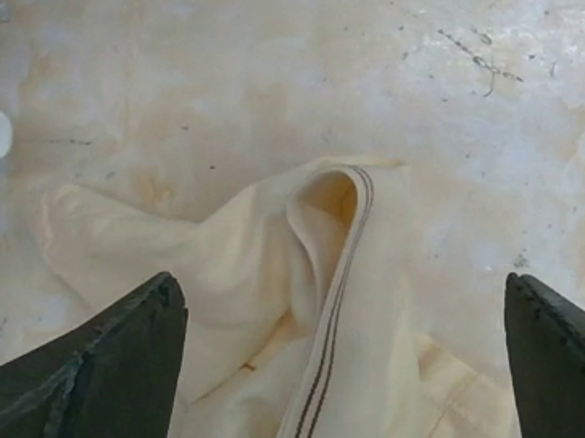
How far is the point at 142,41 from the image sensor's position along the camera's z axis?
0.805ft

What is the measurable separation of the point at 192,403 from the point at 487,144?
0.123 meters

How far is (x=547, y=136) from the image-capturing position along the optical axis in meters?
0.219

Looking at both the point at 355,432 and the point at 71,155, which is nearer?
the point at 355,432

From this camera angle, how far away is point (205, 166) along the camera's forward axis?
0.238 m

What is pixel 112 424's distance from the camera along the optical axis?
10.7cm

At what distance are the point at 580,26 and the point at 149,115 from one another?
0.148 metres

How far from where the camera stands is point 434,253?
221 mm

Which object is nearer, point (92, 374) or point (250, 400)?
point (92, 374)

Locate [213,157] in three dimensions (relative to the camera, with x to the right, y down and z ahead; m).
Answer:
(-0.026, -0.021, 0.238)

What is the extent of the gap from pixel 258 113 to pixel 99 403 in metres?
0.149

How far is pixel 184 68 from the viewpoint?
0.242m

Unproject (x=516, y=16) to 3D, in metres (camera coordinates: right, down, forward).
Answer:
(0.074, -0.067, 0.224)

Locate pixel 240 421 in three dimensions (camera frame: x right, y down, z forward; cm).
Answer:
(-1.4, 5.8, 20.2)

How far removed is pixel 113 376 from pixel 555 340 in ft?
0.225

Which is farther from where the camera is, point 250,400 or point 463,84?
point 463,84

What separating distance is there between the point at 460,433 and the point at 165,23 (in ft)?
0.550

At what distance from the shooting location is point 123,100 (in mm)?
245

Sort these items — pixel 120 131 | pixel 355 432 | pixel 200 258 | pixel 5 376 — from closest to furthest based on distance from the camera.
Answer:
pixel 5 376
pixel 355 432
pixel 200 258
pixel 120 131

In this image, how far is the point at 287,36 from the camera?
23.7cm

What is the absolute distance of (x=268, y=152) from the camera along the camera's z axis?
235mm

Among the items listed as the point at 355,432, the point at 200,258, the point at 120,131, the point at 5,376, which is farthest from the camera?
the point at 120,131
